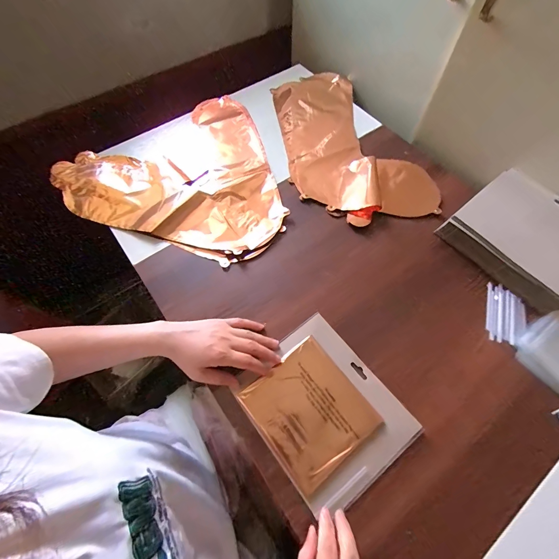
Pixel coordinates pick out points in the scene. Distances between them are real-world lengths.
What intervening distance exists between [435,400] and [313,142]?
0.51 meters

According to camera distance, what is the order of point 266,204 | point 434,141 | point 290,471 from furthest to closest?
point 434,141 → point 266,204 → point 290,471

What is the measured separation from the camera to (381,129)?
2.067 ft

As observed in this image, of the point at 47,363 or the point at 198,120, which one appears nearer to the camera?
the point at 47,363

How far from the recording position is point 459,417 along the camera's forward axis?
38.4 centimetres

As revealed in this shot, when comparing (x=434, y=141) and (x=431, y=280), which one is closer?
(x=431, y=280)

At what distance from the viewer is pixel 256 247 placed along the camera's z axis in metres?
0.49

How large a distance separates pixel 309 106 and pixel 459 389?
631mm

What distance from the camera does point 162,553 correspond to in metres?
0.25

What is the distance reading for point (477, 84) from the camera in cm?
50.8

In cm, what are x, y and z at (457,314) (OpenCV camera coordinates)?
(26.5, 5.3, 44.3)

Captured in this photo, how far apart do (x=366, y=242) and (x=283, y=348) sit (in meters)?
0.23

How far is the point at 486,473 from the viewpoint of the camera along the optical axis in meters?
0.35

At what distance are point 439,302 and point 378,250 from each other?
12.2 centimetres

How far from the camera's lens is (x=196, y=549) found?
31.6cm

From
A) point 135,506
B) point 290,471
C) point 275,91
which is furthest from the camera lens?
point 275,91

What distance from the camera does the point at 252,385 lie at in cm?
39.5

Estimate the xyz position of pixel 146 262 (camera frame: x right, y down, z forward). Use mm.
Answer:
(-214, -27, 478)

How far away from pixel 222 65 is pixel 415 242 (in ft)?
2.56

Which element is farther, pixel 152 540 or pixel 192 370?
pixel 192 370

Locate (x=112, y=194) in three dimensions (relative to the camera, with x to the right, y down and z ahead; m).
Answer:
(-0.296, -0.150, 0.527)

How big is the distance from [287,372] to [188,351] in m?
0.13

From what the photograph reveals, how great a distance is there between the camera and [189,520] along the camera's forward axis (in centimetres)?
32.0
